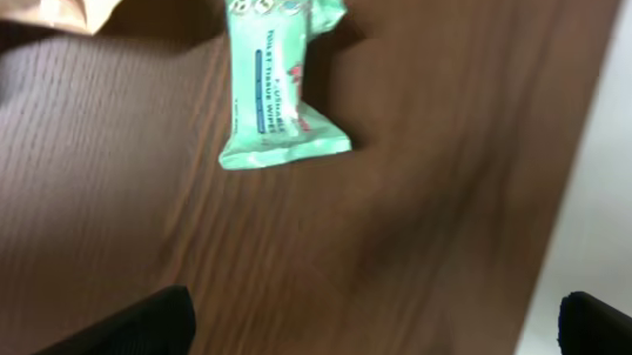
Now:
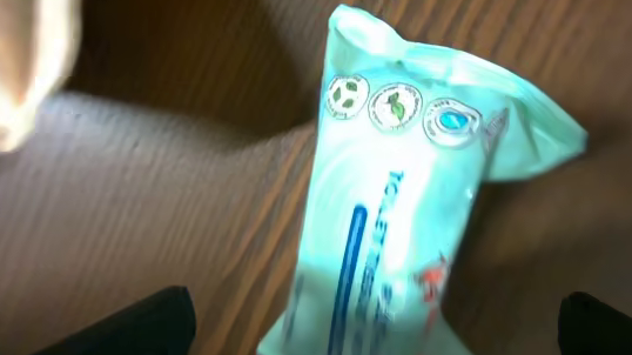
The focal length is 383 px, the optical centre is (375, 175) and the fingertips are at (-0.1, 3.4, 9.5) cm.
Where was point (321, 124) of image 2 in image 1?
[231, 21]
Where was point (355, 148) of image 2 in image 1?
[250, 26]
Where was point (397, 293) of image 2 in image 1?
[282, 80]
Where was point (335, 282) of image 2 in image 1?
[254, 87]
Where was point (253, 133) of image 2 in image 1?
[190, 42]
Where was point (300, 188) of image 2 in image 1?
[224, 70]
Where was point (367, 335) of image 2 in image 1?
[273, 104]
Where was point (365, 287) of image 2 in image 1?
[268, 83]
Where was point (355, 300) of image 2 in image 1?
[264, 92]
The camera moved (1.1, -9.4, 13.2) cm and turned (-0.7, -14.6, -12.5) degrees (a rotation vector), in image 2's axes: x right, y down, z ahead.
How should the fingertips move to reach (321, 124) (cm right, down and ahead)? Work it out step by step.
Match in image 1: (231, 21)
Lens distortion: small
With the camera's turn undone = (231, 21) rotated by (0.7, 14.6, 12.5) degrees = (368, 7)
Shift in y = 7 - 124 = -117 px
Pixels from centre = 7 - 175 = -168 px
Depth = (focal length * move down - pixels from centre * move ahead) / shift = (383 * (-9.4) - (-168) * 13.2) / (-117) = (-3600.2 - (-2217.6)) / (-117) = -1382.6 / (-117) = 11.8 cm
Right of the camera = (x - centre x) * depth / focal length = (321 - 375) * 11.8 / 383 = -1.7 cm
Down from the camera = (y - centre y) * depth / focal length = (124 - 175) * 11.8 / 383 = -1.6 cm
Offset = (right, down, depth) - fingertips = (-1.7, -1.6, 11.8) - (-0.1, 3.4, 9.5) = (-1.6, -5.0, 2.3) cm
Is that point where the fingertips would close? no
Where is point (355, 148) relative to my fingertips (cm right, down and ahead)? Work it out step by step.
Match in image 1: (250, 26)
Lens distortion: small
With the camera's turn undone = (250, 26) rotated by (0.7, 14.6, 12.5) degrees = (385, 14)
Shift in y = 14 - 148 = -134 px
Pixels from centre = 14 - 175 = -161 px
Depth = (focal length * move down - pixels from centre * move ahead) / shift = (383 * (-9.4) - (-161) * 13.2) / (-134) = (-3600.2 - (-2125.2)) / (-134) = -1475 / (-134) = 11.0 cm
Right of the camera = (x - centre x) * depth / focal length = (355 - 375) * 11.0 / 383 = -0.6 cm
Down from the camera = (y - centre y) * depth / focal length = (148 - 175) * 11.0 / 383 = -0.8 cm
Offset = (right, down, depth) - fingertips = (-0.6, -0.8, 11.0) - (-0.1, 3.4, 9.5) = (-0.5, -4.2, 1.5) cm
Is that point where the fingertips would close? no
